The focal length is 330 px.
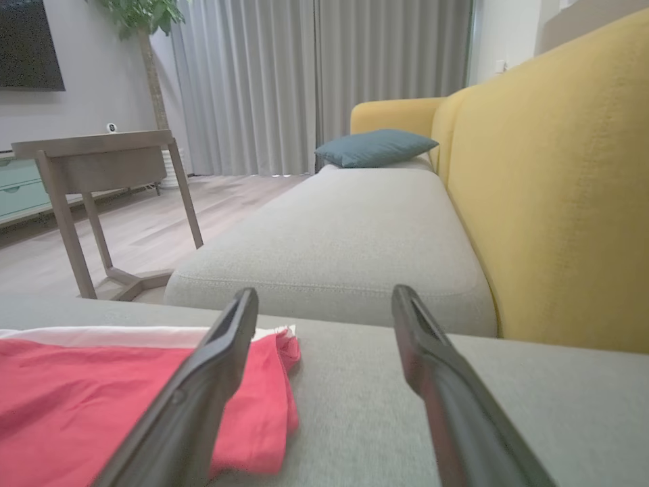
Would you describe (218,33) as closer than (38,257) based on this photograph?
No

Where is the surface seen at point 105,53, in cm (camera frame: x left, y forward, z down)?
(185.5, 284.9, -161.0)

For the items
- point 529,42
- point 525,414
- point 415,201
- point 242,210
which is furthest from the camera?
point 242,210

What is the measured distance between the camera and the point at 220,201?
2.696 metres

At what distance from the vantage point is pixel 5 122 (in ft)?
6.969

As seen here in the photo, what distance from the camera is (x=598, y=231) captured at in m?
0.344

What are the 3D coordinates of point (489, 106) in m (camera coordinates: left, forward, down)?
(-0.366, 0.760, -0.303)

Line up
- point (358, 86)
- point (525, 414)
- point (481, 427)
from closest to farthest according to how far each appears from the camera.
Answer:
1. point (481, 427)
2. point (525, 414)
3. point (358, 86)

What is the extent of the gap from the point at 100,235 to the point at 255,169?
2736mm

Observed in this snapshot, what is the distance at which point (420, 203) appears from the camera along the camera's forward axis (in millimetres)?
865

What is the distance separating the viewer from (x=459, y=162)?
1.083 m

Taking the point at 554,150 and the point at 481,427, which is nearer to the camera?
the point at 481,427

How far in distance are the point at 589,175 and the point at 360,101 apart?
340.7 centimetres

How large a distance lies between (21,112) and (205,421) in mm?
3105

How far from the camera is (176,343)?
0.283 metres

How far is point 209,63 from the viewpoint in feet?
12.058

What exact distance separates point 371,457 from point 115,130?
11.493ft

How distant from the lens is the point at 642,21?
319 mm

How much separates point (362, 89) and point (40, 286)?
3116mm

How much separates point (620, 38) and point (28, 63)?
3107 millimetres

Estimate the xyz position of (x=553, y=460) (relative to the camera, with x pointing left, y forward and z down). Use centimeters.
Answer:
(-13.3, 18.0, 12.6)

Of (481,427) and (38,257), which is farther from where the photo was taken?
(38,257)

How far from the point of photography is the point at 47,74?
2325 mm
